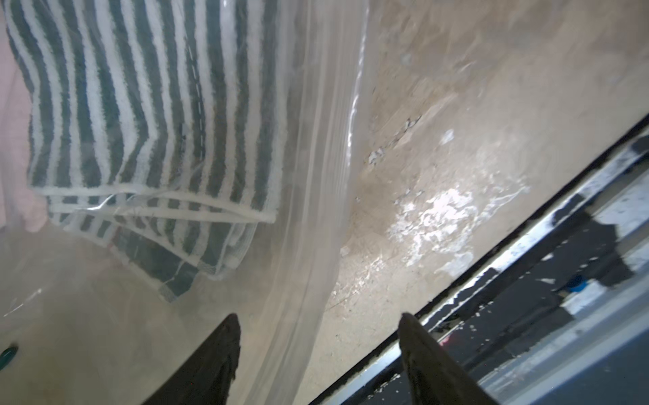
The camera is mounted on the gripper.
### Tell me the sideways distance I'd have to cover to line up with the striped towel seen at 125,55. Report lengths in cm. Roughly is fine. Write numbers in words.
left: twelve centimetres

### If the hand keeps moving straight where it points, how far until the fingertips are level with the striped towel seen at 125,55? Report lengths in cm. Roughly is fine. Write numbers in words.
ten centimetres

